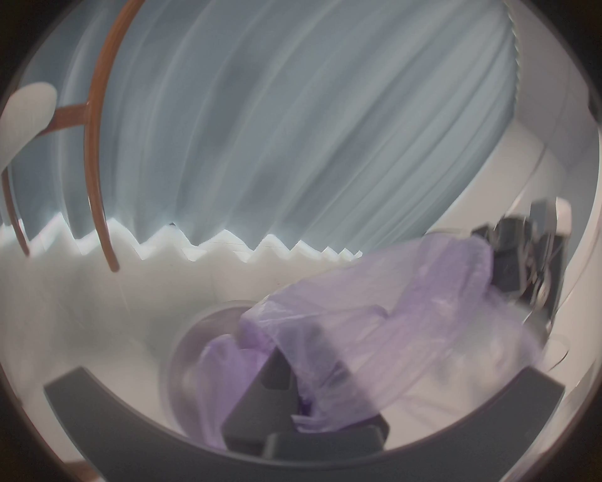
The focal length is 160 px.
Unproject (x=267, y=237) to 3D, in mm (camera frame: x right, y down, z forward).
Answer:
(-160, -22, 772)

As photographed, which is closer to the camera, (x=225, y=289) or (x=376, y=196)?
(x=225, y=289)

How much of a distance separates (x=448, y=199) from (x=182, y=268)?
2244 millimetres

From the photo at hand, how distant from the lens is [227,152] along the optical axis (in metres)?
0.309

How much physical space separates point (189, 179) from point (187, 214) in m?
0.106

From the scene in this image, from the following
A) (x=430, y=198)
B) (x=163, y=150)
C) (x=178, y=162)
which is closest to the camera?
(x=163, y=150)

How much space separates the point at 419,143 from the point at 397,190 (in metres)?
0.289

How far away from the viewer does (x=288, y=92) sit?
0.296m

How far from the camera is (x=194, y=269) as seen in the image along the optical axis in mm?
457

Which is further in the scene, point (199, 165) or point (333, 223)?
point (333, 223)

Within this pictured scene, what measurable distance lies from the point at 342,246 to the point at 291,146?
732 mm

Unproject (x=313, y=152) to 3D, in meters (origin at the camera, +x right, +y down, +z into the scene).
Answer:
(0.034, -0.240, 0.405)

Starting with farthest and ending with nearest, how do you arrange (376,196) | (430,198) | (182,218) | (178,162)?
(430,198), (376,196), (182,218), (178,162)

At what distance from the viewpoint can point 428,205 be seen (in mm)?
1122

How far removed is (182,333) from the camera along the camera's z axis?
155 mm

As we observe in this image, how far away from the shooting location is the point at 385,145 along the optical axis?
0.571 m

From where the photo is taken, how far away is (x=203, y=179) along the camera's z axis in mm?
355

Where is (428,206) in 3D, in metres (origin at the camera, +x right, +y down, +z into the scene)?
(1.073, -0.302, 1.135)

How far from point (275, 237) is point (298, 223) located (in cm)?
14.4

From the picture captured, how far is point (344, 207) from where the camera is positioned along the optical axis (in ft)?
2.471

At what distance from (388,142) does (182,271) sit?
89.6cm

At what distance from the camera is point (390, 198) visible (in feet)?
2.684

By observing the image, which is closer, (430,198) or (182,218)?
(182,218)
